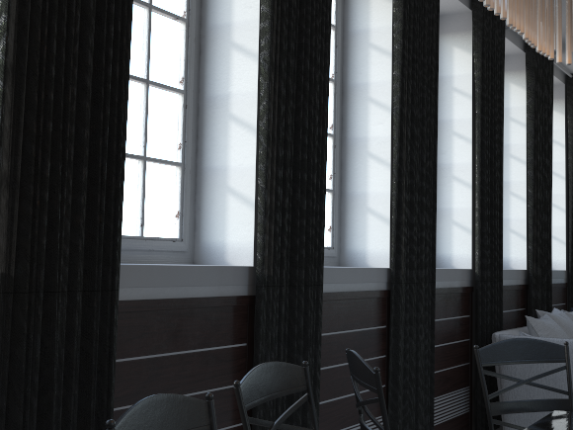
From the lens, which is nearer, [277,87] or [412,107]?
[277,87]

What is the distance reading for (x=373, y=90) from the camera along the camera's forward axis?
17.9 feet

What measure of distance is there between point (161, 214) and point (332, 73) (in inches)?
75.6

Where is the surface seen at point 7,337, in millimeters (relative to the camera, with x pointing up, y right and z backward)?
(-372, -849, -2659)

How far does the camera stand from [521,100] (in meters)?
8.09

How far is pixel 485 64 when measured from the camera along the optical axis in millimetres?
6706

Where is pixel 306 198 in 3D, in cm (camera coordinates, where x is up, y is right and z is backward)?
(8, 10, -428)

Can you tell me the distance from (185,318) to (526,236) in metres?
5.16

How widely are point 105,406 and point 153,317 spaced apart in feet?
1.52

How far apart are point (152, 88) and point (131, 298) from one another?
1112 mm

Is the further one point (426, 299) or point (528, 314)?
point (528, 314)

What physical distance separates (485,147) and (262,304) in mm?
3284

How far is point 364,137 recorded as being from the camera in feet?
17.9

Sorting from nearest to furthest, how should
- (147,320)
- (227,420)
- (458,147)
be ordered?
1. (147,320)
2. (227,420)
3. (458,147)

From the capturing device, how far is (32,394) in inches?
107

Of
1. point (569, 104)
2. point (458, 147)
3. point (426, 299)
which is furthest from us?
point (569, 104)

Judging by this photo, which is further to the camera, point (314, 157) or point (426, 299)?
point (426, 299)

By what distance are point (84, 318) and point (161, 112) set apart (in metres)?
1.33

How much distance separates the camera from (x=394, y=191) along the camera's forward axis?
528 cm

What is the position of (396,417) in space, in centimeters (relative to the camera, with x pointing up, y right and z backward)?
(-120, 65, -525)

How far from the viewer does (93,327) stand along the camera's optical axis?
2950mm

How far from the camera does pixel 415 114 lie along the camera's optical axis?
5.48 m

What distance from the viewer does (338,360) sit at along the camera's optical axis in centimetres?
473
